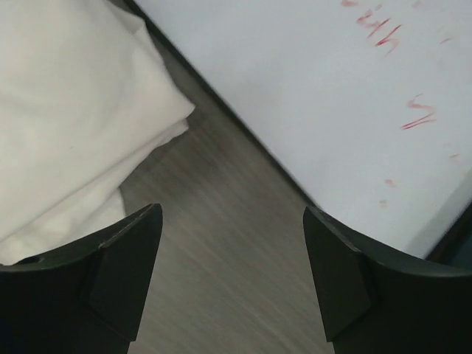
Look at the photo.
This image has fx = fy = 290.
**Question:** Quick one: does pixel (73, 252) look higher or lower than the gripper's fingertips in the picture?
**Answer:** Lower

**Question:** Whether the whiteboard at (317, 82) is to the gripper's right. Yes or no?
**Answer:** Yes

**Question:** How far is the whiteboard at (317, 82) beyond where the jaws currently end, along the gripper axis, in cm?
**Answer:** 15.8 cm

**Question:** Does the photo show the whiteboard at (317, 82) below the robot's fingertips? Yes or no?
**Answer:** No

